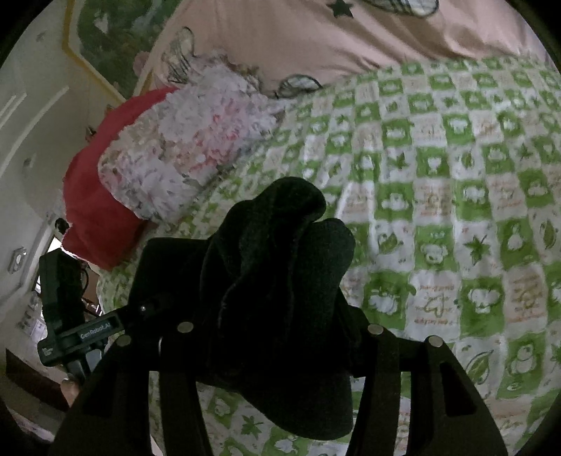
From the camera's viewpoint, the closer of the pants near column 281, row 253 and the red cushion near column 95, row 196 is the pants.
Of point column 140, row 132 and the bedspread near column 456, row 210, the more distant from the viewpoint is point column 140, row 132.
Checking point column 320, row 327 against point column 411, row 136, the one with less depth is point column 320, row 327.
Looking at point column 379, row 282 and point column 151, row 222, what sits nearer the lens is point column 379, row 282.
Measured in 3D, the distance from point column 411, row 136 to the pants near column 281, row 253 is twenty-one centimetres.
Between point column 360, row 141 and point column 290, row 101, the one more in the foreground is point column 360, row 141.
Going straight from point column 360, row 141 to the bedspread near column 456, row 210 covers fifteen centimetres.
